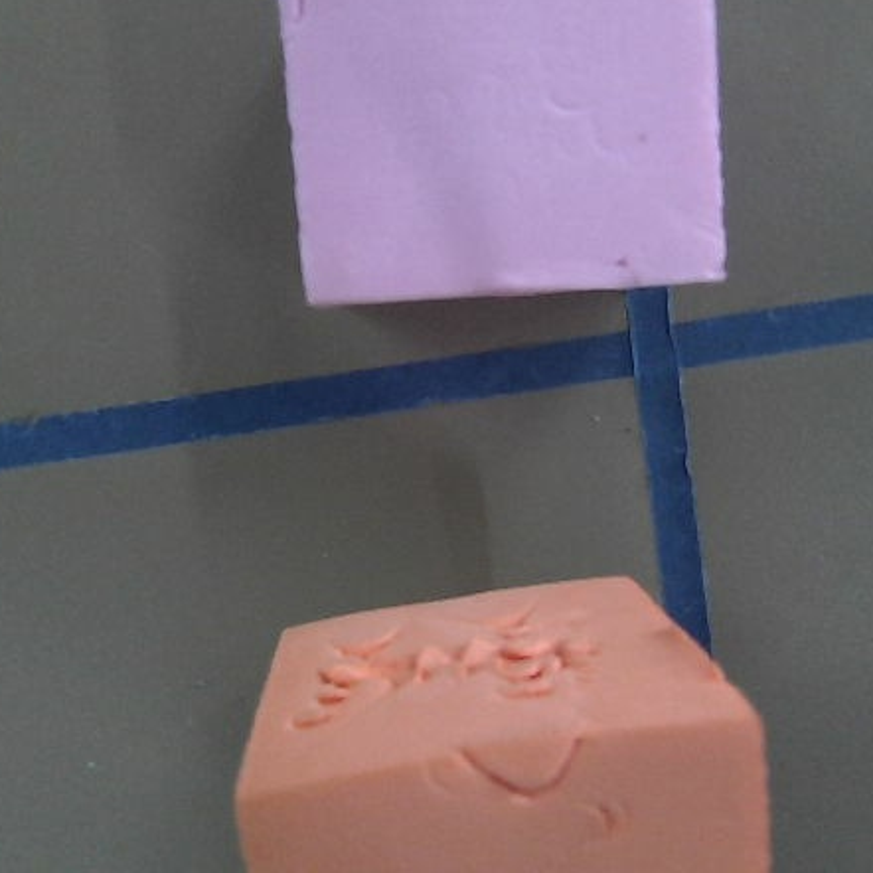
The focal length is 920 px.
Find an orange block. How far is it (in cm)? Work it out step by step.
Location: (534, 729)
Edge pixels: (255, 725), (761, 725)
Span in the image = 761 - 255 = 506 px
Actual span ~ 6.2 cm
Depth = focal length * actual span / span in the image = 920 * 6.2 / 506 = 11.3 cm
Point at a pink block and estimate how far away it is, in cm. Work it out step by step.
Location: (504, 83)
Edge pixels: (292, 115), (716, 94)
Span in the image = sqrt((716 - 292)**2 + (115 - 94)**2) = 425 px
Actual span ~ 6.0 cm
Depth = focal length * actual span / span in the image = 920 * 6.0 / 425 = 13.0 cm
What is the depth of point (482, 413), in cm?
19.2
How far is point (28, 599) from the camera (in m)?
0.19
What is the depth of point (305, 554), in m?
0.19
